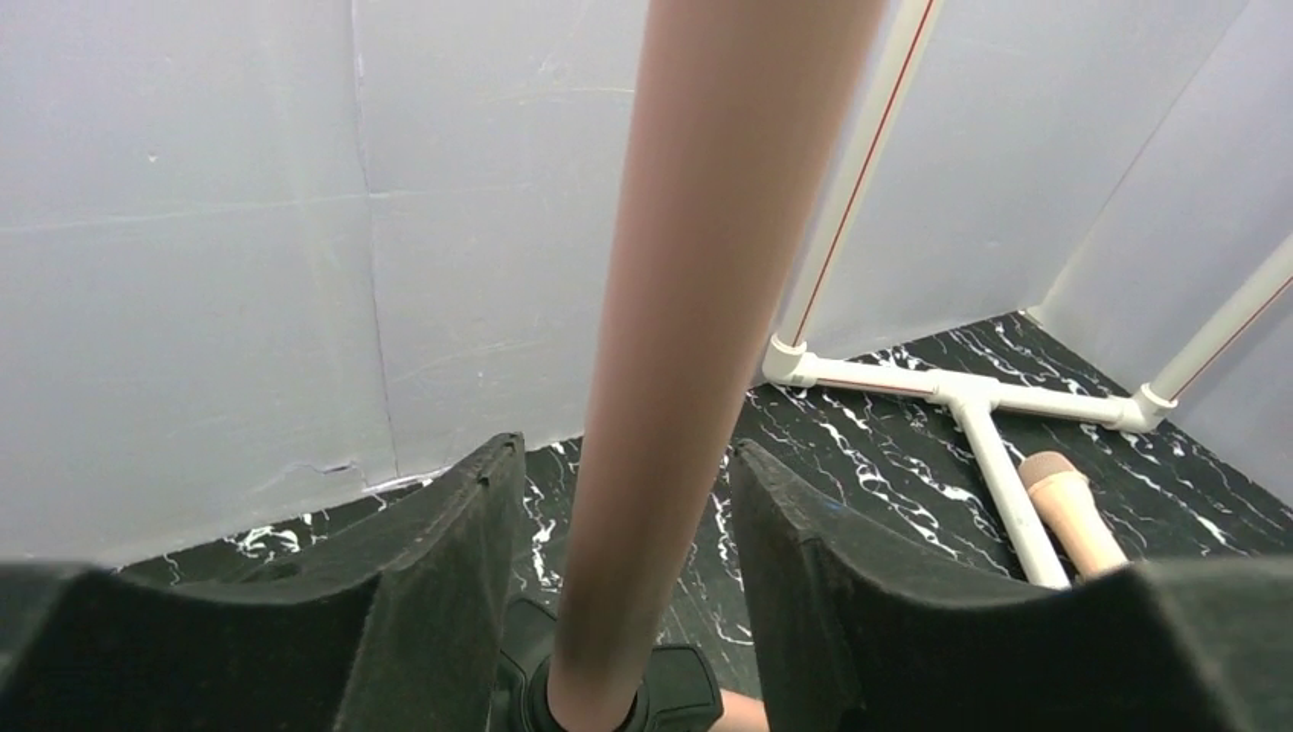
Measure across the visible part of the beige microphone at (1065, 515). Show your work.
True span ≈ 4.0 cm
Endpoints: (1048, 524), (1093, 502)
Span in pixels = √((1093 - 1048)² + (524 - 502)²) = 50 px
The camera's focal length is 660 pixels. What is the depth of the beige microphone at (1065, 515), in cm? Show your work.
Distance = focal length × true span / span in pixels = 660 × 4.0 / 50 = 52.8 cm
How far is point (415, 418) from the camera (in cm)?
46.5
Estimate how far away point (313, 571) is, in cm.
7.4
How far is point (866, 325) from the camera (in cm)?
68.0
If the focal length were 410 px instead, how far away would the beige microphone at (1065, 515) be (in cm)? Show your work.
Distance = focal length × true span / span in pixels = 410 × 4.0 / 50 = 32.8 cm
